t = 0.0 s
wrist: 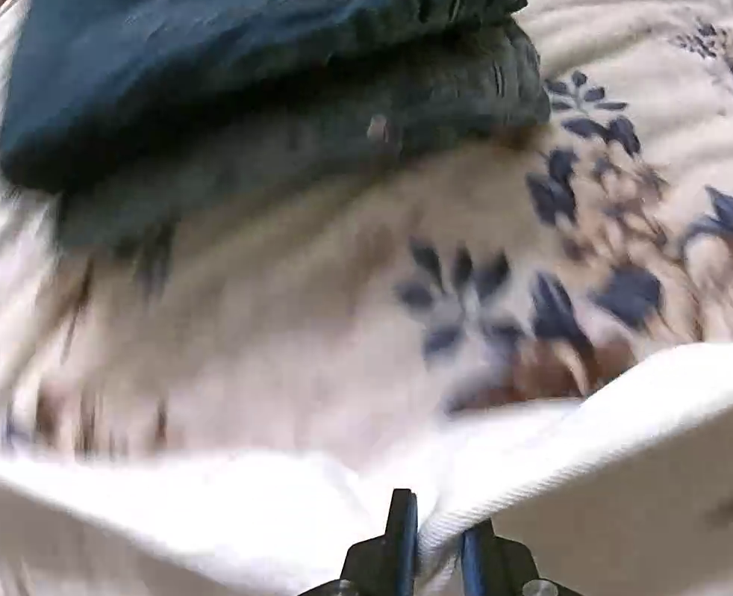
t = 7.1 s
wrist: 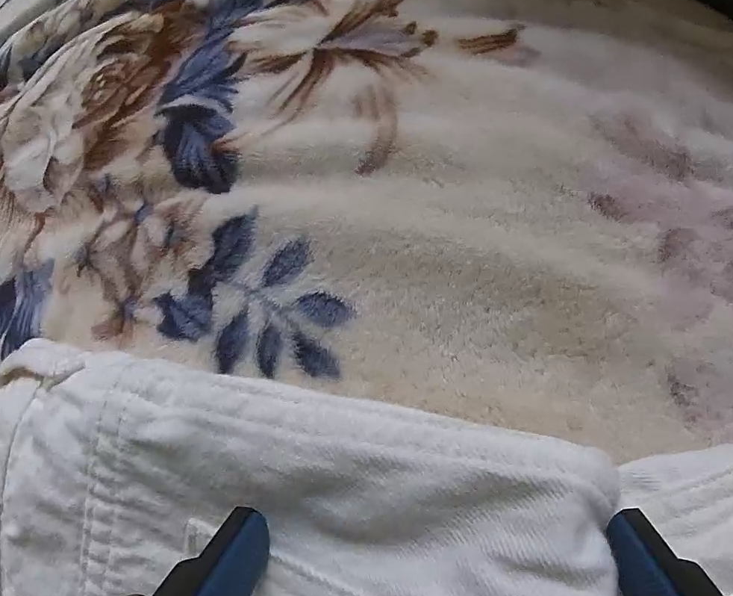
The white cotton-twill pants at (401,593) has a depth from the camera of 8.7 centimeters.
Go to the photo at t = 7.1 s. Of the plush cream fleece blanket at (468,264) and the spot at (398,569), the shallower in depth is the spot at (398,569).
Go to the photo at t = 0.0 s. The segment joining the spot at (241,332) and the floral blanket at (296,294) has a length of 4.1 centimeters.
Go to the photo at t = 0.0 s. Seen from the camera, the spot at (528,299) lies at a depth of 25.3 centimeters.
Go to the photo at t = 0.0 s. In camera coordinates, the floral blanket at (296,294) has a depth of 27.4 centimeters.
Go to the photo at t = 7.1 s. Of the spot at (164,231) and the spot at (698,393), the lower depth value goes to the spot at (698,393).
